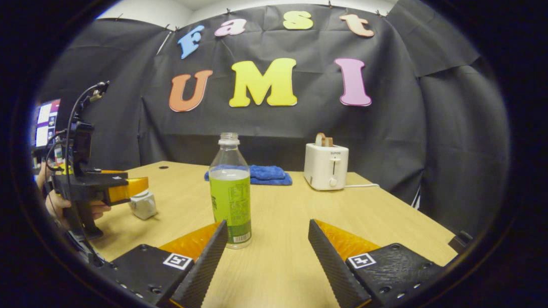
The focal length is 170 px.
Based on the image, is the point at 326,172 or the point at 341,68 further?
the point at 341,68

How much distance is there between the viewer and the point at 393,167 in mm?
659

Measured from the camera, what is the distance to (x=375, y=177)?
2.288 ft

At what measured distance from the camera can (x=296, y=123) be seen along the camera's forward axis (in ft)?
2.50

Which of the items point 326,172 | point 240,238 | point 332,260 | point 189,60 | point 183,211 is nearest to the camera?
point 332,260

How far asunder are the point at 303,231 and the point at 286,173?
0.40 m

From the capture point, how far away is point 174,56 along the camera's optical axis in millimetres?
919

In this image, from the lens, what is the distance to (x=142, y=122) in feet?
3.09

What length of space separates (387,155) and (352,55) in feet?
2.10

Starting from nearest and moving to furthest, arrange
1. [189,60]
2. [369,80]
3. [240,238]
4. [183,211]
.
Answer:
[240,238]
[183,211]
[369,80]
[189,60]

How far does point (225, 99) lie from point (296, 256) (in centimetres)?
87.3

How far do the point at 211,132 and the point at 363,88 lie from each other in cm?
86.2

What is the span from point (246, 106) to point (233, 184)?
685mm

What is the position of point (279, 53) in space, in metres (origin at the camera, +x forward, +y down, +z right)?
(0.759, -0.651, 0.036)

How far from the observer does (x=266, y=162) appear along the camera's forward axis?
81.6 cm

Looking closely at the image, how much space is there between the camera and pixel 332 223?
12.56 inches

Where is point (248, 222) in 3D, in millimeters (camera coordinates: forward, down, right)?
(239, 126, -41)

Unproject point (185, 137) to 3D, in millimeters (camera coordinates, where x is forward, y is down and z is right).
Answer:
(892, -114, -552)

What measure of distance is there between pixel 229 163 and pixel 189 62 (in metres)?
1.17

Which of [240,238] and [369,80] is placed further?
[369,80]

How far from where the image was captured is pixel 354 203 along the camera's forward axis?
1.349 feet

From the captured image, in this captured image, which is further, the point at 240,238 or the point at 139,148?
the point at 139,148

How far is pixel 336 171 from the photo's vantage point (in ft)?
1.66
